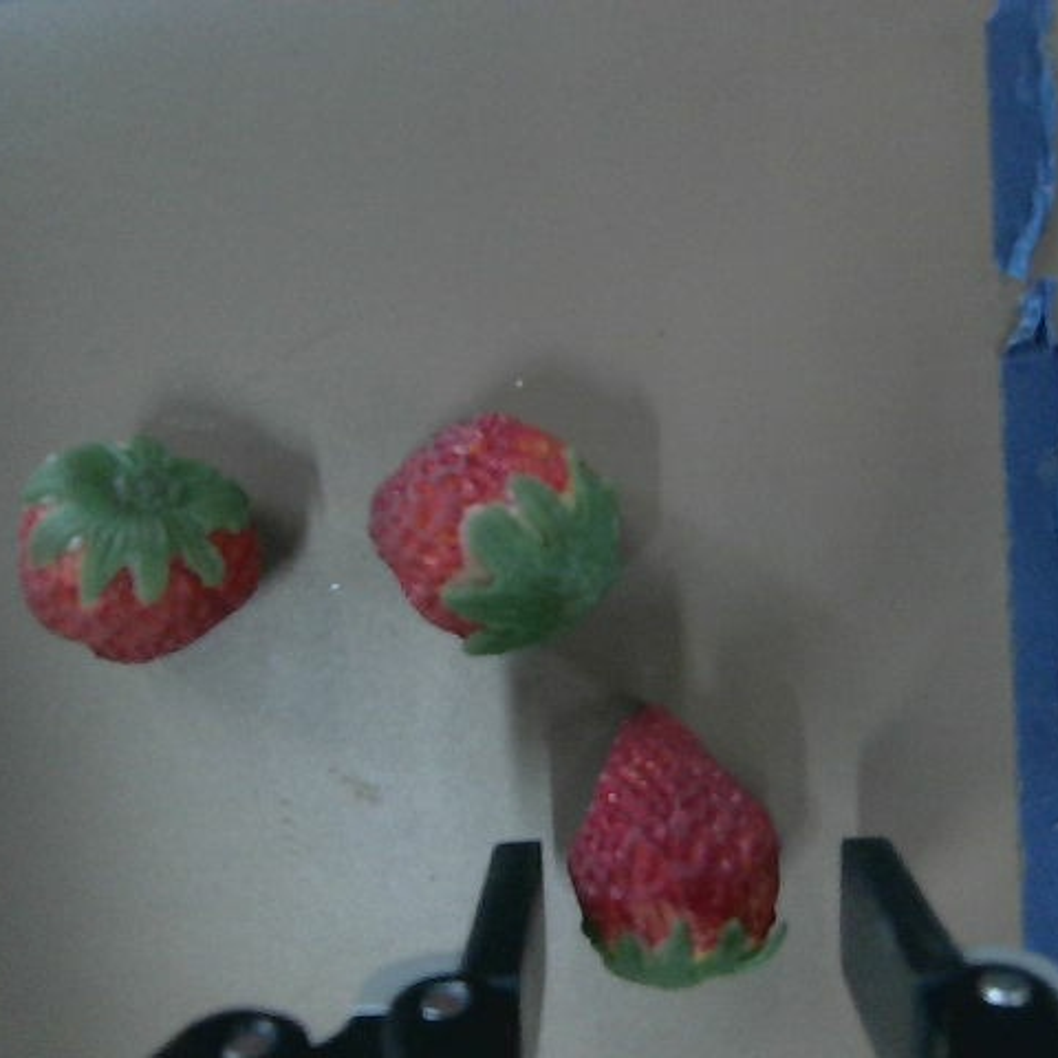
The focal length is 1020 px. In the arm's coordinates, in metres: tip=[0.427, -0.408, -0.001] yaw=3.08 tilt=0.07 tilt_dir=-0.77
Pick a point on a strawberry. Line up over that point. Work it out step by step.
Strawberry: pixel (137, 541)
Spot straight below the gripper: (691, 900)
Gap right in the picture ≈ -0.075 m
Gap up in the picture ≈ 0.060 m
Picture right, in the arm's axes = (cos(yaw), sin(yaw)) = (cos(3.08), sin(3.08)) = (-0.998, 0.062)
Picture up, in the arm's axes = (-sin(yaw), cos(yaw)) = (-0.062, -0.998)
Move = gap right × picture right + gap up × picture up = -0.075 × (-0.998, 0.062) + 0.060 × (-0.062, -0.998) = (0.071, -0.065) m
Goal = tip + move = (0.427, -0.408) + (0.071, -0.065) = (0.498, -0.473) m
Distance to move = √(0.071² + (-0.065)²) = 0.096 m
Lined up before the move (within 0.02 m)? 0.096 ≥ 0.02, so no
